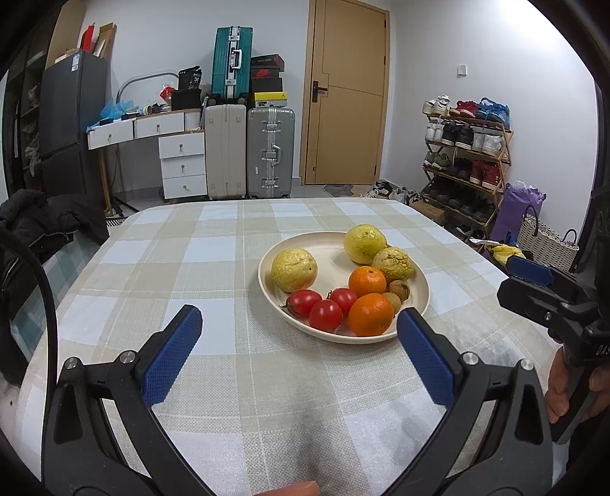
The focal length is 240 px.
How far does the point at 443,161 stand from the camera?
187.7 centimetres

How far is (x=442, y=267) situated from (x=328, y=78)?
2951 millimetres

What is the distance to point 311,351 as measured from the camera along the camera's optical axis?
247mm

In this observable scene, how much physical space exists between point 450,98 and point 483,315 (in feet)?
8.95

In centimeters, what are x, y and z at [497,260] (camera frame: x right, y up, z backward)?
(94.2, -9.3, -81.9)

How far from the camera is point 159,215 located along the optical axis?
1.795ft

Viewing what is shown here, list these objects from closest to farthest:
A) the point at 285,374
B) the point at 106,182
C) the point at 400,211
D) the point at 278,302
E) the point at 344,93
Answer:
the point at 285,374 → the point at 278,302 → the point at 400,211 → the point at 106,182 → the point at 344,93

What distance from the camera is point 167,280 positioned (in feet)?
1.09

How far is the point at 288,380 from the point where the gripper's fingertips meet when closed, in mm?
136

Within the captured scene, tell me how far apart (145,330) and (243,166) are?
1854mm

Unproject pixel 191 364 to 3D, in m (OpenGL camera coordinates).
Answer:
(-0.118, -0.136, -0.212)

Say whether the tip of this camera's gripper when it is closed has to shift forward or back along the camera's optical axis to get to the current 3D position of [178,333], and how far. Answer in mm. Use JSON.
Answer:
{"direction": "back", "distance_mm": 47}

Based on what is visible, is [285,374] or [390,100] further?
[390,100]

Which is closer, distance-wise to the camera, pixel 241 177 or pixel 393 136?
pixel 241 177

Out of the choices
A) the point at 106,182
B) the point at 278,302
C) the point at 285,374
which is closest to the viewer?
the point at 285,374

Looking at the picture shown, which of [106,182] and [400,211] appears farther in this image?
[106,182]

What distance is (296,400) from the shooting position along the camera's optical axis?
19.1cm

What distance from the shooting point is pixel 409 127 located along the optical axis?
105.88 inches

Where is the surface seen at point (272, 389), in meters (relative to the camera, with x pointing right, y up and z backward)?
(-0.027, -0.149, -0.200)

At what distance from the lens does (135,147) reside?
211.8cm

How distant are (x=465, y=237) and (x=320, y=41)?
2.81 metres

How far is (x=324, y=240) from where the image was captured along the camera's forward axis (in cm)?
43.9

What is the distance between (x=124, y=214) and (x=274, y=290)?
2440 millimetres

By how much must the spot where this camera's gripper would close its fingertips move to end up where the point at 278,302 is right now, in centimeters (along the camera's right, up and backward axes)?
(-2.8, -4.8, -17.5)

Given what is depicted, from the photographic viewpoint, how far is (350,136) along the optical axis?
9.667ft

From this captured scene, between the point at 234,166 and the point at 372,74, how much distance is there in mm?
2390

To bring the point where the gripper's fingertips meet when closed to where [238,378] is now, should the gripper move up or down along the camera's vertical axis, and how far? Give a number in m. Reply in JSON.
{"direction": "down", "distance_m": 0.108}
